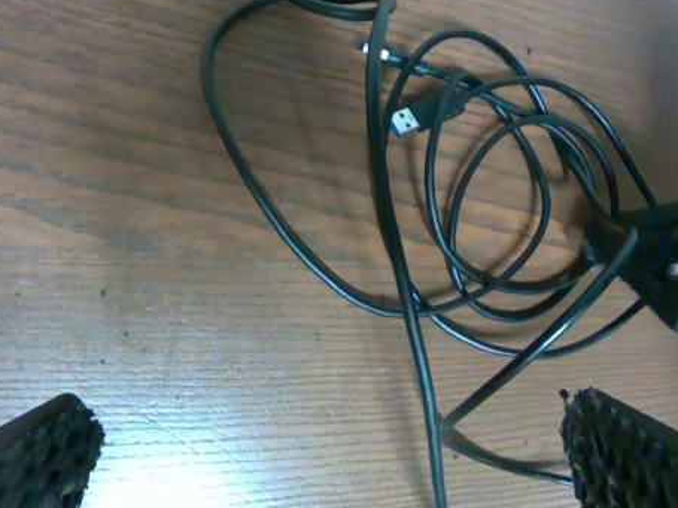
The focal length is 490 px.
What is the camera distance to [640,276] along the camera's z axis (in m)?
0.224

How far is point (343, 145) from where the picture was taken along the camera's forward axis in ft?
0.779

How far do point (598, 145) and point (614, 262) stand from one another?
0.098 m

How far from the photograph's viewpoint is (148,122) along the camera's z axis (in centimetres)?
20.5

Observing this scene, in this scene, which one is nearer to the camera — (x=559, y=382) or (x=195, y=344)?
(x=195, y=344)

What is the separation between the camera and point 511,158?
0.275 m

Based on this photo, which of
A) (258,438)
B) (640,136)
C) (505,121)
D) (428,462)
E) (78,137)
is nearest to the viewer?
(78,137)

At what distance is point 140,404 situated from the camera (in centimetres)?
20.0

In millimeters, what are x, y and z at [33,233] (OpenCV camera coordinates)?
(-121, -8, 188)

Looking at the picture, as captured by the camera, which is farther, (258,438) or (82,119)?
(258,438)

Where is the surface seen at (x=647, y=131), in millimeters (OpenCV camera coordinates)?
(199, -79, 314)

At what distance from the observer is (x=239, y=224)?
21.8cm

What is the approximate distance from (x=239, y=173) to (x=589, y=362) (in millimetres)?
230

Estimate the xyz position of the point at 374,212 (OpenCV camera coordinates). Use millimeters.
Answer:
(18, -21, 242)

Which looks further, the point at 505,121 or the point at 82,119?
the point at 505,121

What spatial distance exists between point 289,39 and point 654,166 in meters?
0.248

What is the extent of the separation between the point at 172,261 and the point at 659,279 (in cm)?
21.2

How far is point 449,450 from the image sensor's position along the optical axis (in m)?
0.253

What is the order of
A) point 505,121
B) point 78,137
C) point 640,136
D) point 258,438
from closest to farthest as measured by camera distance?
point 78,137 < point 258,438 < point 505,121 < point 640,136

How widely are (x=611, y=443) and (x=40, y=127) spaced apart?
0.702ft

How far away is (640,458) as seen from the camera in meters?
0.075

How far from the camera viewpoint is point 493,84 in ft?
0.871

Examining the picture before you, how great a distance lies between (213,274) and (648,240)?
0.662ft
